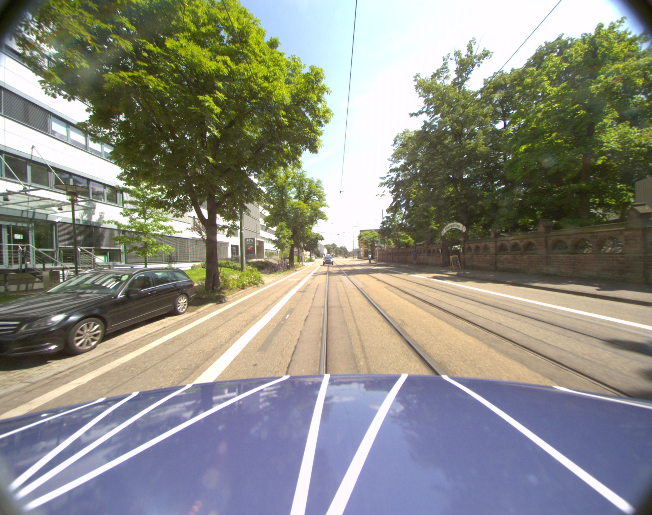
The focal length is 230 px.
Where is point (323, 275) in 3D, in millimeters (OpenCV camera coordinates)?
(-356, 1311, 19441)

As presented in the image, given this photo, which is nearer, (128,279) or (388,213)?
(128,279)

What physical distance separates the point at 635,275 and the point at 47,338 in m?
15.9

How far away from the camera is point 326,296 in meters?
9.22

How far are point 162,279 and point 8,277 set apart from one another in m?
10.8

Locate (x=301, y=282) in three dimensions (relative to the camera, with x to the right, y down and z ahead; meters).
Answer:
(-1.67, 1.48, 15.16)

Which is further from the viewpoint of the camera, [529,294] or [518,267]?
[518,267]

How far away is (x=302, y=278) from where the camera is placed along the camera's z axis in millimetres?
17928

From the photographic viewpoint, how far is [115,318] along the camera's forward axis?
185 inches

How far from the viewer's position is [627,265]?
824cm

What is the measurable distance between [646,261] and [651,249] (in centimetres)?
40

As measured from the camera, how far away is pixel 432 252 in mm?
24475

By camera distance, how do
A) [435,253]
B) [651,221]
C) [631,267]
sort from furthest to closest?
[435,253] → [651,221] → [631,267]

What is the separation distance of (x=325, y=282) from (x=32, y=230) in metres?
15.8

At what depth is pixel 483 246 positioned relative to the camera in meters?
16.2

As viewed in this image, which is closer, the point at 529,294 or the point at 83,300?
the point at 83,300

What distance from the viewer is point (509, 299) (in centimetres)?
778

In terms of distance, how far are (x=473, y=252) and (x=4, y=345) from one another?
21.2 metres

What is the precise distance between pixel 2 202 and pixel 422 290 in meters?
19.7

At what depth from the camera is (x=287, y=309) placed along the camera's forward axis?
7334 mm

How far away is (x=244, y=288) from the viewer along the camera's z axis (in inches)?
455

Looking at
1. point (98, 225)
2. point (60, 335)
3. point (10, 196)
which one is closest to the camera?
point (60, 335)

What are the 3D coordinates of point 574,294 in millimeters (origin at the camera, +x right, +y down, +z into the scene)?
(8435, 1184, 7823)
